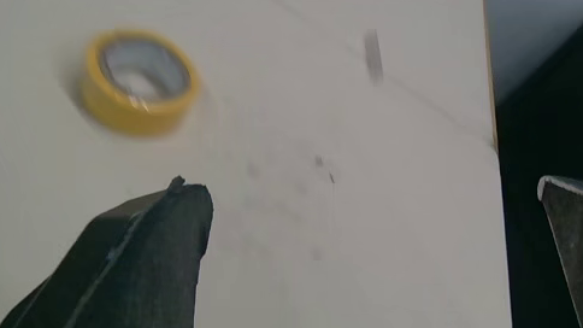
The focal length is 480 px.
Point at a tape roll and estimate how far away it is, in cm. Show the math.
Position in the image: (141, 86)
Endpoints: (86, 74), (198, 91)
Span in pixels = √((198 − 86)² + (91 − 74)²) = 113 px
Physical span ≈ 4.6 cm
Distance from the camera = focal length × physical span ÷ span in pixels = 480 × 4.6 ÷ 113 = 19.5 cm
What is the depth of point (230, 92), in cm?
25.9
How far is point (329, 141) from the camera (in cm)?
28.2
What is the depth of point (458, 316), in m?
0.25
